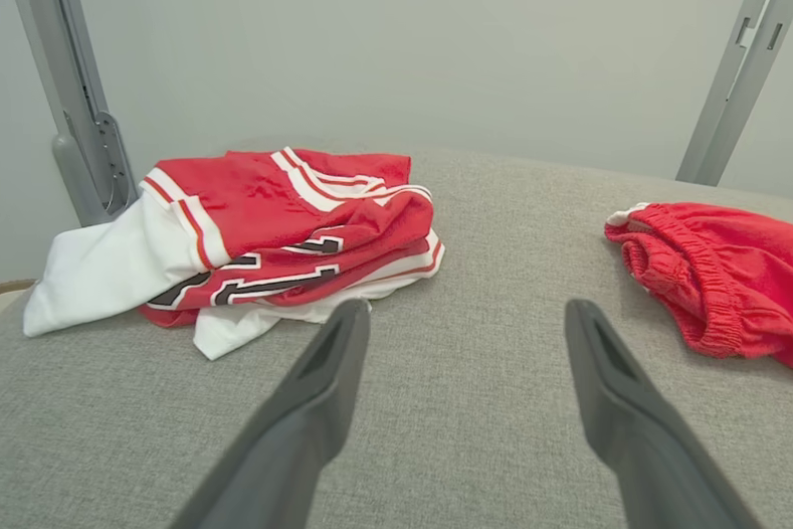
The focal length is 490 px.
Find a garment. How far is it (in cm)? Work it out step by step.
Pixel: (256, 229)
Endpoints: (43, 277), (431, 228)
Apparent span = sqrt((431 - 43)**2 + (277 - 228)**2) = 391 px
Physical span ~ 22.1 cm
Depth = focal length * physical span / apparent span = 490 * 22.1 / 391 = 27.7 cm
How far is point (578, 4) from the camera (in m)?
0.69
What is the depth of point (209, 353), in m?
0.24
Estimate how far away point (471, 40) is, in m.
0.72
